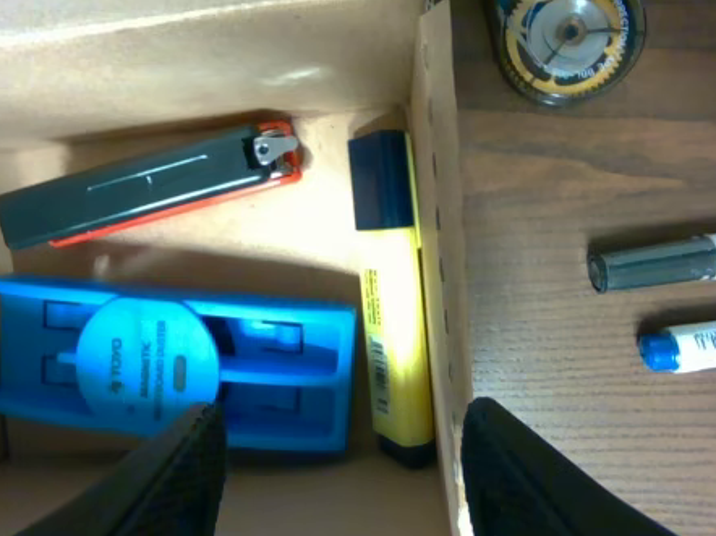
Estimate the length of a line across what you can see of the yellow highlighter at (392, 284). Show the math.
Real size ≈ 11.7 cm
Opposite edges: (379, 131), (408, 465)
Size in pixels = √((408 - 379)² + (465 - 131)²) = 335 px
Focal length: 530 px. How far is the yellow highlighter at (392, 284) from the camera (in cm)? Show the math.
Distance = focal length · real size / size in pixels = 530 · 11.7 / 335 = 18.5 cm
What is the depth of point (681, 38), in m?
0.19
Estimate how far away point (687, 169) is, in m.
0.19
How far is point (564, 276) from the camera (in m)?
0.20
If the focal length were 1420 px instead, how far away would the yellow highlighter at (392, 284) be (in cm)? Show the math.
Distance = focal length · real size / size in pixels = 1420 · 11.7 / 335 = 49.6 cm
